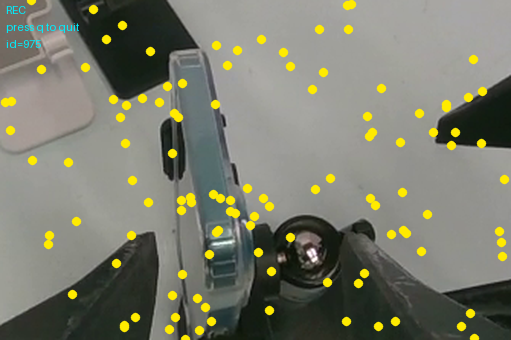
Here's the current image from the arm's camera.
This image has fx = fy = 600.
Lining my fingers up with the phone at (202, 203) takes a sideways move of 0.4 in left.
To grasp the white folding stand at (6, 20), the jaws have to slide left.
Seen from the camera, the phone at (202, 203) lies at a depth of 5.7 in.
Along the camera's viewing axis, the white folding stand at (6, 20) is 14.4 in out.
